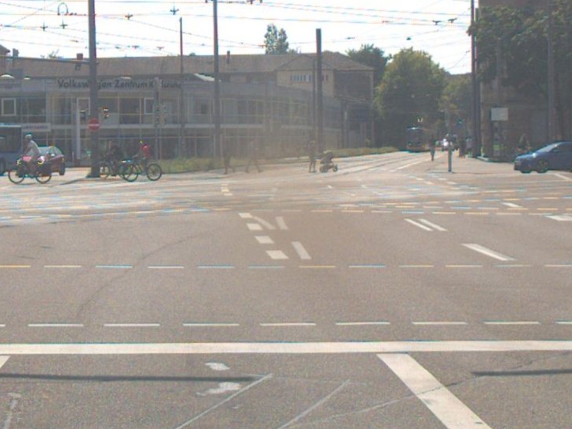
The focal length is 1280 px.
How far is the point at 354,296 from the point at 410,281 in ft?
6.32

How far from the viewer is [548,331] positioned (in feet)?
37.6

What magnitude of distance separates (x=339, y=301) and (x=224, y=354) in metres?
3.79

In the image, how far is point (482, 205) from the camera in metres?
31.9

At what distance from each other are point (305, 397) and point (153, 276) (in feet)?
25.9

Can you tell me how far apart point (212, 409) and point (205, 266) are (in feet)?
31.5

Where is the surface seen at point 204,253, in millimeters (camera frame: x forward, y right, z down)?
(19559, -1251, 570)

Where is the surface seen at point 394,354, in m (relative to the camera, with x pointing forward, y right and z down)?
(9.89, 0.81, 1.01)

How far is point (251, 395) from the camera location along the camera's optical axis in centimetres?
810

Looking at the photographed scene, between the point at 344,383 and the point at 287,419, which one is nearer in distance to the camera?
the point at 287,419

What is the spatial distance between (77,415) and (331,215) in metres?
20.6

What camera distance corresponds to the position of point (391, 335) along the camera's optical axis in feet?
35.9

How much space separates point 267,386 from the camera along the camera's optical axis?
8.28 metres

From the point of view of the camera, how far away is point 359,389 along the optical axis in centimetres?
843

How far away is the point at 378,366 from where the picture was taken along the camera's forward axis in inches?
373

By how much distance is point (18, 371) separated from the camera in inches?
347

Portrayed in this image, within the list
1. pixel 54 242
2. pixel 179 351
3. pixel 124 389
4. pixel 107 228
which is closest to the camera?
pixel 124 389

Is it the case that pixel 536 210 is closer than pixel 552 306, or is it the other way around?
pixel 552 306

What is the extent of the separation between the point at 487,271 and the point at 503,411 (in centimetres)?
923

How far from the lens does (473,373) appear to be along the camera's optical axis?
915 centimetres

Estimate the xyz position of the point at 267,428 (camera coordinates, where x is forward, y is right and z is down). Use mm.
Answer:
(7013, -108, 1106)

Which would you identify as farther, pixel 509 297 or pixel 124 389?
pixel 509 297

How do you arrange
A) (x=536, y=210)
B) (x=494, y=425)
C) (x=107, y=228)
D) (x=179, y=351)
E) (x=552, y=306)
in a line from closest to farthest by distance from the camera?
(x=494, y=425) < (x=179, y=351) < (x=552, y=306) < (x=107, y=228) < (x=536, y=210)
